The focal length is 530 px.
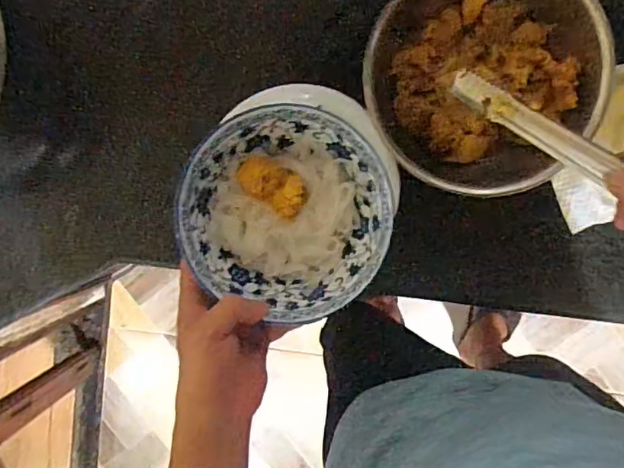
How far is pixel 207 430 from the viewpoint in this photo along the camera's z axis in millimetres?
385

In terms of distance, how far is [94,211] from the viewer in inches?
32.00

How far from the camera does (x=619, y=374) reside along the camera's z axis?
1.232m

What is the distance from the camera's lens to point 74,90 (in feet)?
2.396

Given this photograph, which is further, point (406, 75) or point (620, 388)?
point (620, 388)

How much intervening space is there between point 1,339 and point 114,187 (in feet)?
1.137

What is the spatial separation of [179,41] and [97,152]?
205 mm

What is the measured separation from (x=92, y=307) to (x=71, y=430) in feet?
1.086

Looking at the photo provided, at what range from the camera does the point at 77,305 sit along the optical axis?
3.919ft

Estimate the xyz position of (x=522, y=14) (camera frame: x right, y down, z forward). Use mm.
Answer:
(209, -219, 530)

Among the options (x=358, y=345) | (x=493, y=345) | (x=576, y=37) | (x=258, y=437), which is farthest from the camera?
(x=258, y=437)

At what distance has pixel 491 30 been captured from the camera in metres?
0.540

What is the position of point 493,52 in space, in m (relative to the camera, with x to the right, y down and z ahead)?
(0.187, -0.187, 0.547)

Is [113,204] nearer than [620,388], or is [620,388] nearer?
[113,204]

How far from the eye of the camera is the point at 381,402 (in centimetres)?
47.6

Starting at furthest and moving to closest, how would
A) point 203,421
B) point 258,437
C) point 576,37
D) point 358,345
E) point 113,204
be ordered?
point 258,437 > point 113,204 > point 358,345 > point 576,37 > point 203,421

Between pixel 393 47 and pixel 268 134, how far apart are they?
18.4cm

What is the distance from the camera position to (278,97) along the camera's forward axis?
0.528 meters

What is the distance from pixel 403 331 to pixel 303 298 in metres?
0.244

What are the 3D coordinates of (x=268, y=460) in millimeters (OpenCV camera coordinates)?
(-108, 566, 1311)

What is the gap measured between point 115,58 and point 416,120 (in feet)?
1.416

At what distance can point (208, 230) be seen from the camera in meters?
0.452

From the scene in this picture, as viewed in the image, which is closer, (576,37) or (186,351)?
(186,351)
